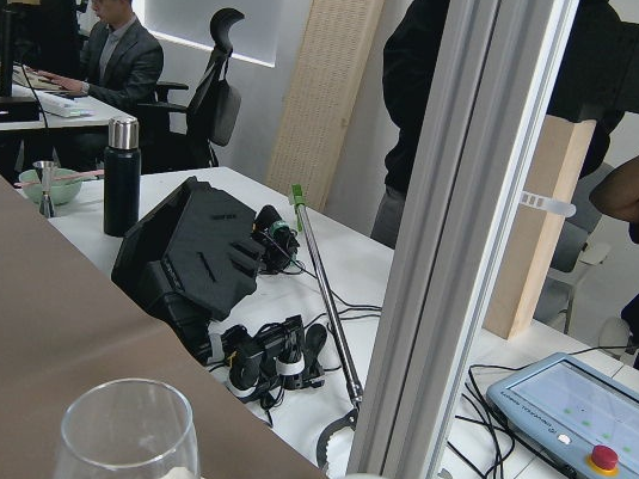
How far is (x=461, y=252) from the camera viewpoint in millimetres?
344

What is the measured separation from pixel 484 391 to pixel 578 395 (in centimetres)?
13.4

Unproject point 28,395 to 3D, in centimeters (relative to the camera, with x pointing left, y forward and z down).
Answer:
(29.2, 55.4, 15.7)

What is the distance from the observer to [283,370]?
27.86 inches

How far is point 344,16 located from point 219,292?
2152 mm

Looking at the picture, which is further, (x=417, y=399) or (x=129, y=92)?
(x=129, y=92)

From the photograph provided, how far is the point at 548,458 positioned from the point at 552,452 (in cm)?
3.0

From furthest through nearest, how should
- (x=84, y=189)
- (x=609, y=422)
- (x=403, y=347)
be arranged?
(x=84, y=189)
(x=609, y=422)
(x=403, y=347)

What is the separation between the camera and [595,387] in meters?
0.856

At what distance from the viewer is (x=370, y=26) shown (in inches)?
100.71

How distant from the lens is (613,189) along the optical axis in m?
1.230

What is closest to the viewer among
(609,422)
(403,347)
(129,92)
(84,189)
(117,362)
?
(403,347)

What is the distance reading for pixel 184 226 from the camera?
83.5 cm

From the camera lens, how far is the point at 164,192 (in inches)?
55.33

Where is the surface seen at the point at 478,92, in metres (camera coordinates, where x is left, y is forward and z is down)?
(-0.092, 0.317, -0.085)

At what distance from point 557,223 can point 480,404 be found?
35.3cm

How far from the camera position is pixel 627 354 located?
1.342 metres

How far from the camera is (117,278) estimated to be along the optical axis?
2.621ft

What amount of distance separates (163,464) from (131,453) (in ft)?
0.176

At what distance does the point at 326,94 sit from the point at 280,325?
7.167 feet

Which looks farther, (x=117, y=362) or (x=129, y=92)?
(x=129, y=92)

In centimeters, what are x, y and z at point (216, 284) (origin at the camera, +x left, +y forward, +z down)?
(15.0, 80.8, 6.6)

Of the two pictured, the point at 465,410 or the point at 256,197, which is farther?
the point at 256,197
